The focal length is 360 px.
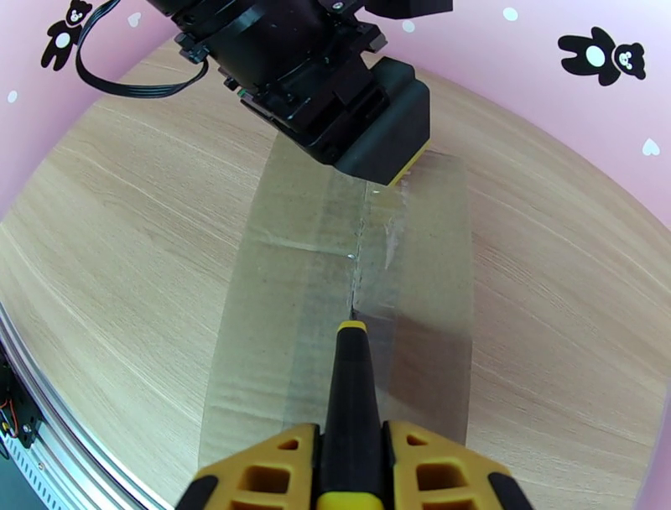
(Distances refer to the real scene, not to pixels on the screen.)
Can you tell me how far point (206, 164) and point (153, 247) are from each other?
126 millimetres

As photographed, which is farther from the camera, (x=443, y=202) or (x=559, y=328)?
(x=559, y=328)

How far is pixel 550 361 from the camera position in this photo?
0.337 meters

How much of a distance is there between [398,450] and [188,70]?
63.7 cm

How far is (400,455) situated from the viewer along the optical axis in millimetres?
71

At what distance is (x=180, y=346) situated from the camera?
322 mm

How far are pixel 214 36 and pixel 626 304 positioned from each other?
544 millimetres

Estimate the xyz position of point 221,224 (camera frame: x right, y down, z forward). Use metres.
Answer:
(-0.141, -0.045, 0.378)

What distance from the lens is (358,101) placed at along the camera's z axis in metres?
0.141

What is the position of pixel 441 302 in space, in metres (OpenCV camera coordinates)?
(0.052, 0.021, 0.187)

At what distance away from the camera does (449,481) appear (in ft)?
0.229

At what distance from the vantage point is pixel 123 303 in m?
0.333

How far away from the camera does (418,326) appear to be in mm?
181

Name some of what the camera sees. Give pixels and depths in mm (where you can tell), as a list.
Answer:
- brown cardboard express box [260,336]: 177 mm
- wooden table [126,209]: 380 mm
- slim black cutter [353,377]

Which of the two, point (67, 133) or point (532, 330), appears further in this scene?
point (67, 133)

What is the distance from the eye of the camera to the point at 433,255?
197mm

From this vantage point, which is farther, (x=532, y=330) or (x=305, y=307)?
(x=532, y=330)

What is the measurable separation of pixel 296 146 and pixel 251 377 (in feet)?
0.472
